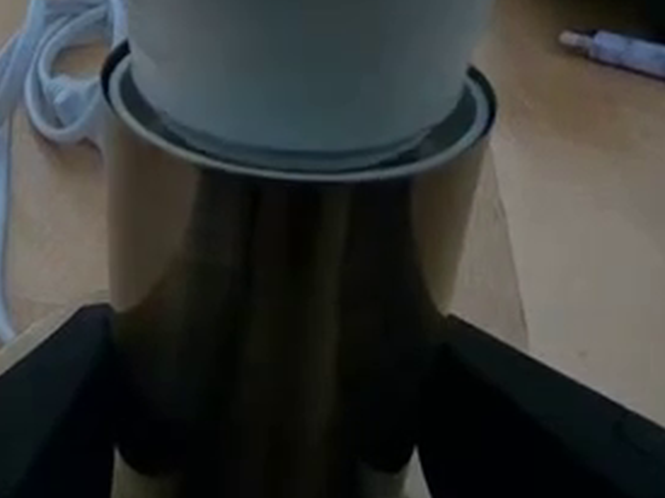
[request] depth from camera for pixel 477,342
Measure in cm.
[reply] 9.6 centimetres.
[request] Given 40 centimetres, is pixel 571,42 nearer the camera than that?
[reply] Yes.
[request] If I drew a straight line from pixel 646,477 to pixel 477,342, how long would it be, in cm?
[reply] 3.0 centimetres.
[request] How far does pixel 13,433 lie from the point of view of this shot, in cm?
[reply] 6.5 centimetres.
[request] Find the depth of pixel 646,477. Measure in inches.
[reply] 2.7 inches.
